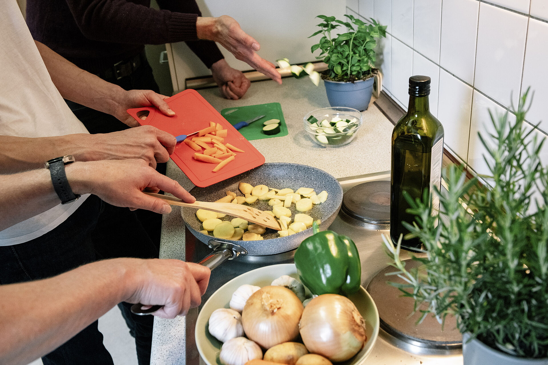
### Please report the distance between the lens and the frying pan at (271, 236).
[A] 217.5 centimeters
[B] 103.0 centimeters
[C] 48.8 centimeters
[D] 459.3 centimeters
[B]

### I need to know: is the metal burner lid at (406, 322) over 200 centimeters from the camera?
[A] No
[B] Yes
[A]

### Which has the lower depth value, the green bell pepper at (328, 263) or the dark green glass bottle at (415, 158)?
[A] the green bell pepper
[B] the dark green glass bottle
[A]

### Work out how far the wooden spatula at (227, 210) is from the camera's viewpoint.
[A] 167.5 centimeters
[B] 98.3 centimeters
[B]

